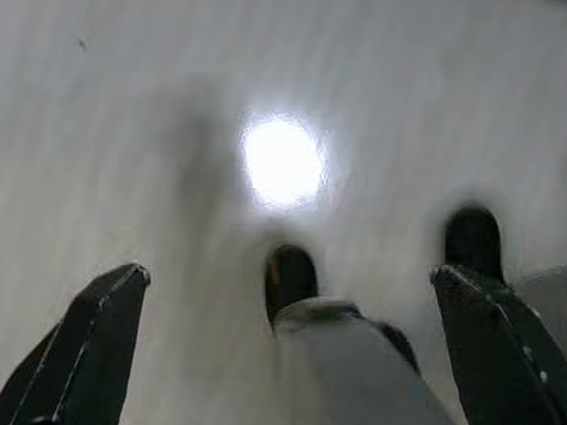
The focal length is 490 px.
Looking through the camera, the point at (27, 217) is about 662 mm away.
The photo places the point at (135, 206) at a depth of 664 mm.
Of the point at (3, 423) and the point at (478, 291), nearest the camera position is the point at (3, 423).
